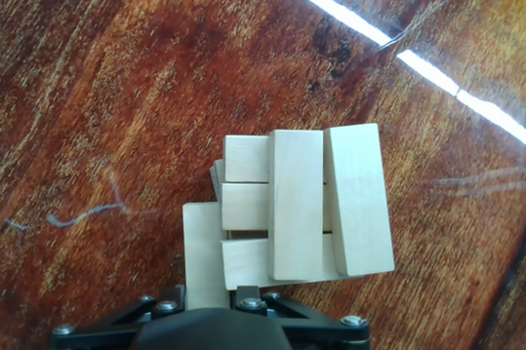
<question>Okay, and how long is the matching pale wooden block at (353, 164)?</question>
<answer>7.5 centimeters</answer>
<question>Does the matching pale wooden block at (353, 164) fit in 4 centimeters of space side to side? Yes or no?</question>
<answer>yes</answer>
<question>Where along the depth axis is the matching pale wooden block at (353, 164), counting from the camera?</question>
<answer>22.4 centimeters</answer>
